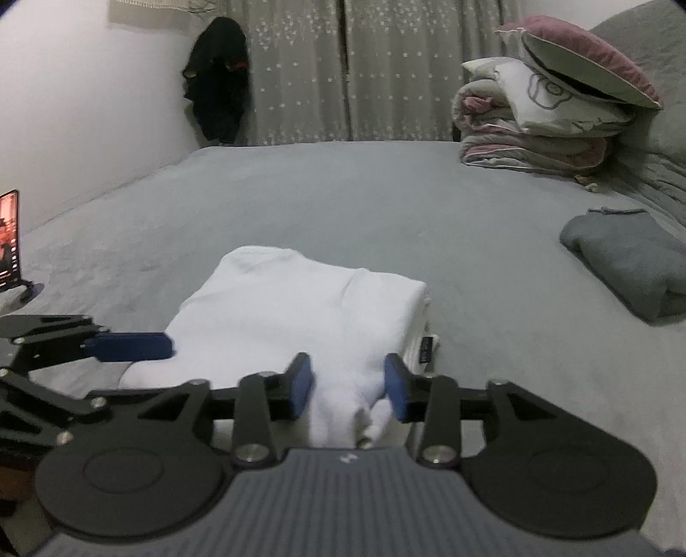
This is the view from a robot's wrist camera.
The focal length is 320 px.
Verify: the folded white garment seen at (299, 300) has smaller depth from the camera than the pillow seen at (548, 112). Yep.
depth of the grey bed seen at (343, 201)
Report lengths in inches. ~20.9 inches.
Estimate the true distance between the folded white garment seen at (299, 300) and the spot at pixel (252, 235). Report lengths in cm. ~26.4 centimeters.
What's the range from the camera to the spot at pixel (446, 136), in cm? ~210.0 centimeters.
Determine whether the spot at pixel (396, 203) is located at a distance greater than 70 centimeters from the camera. Nope.
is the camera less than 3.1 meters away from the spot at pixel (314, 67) Yep.
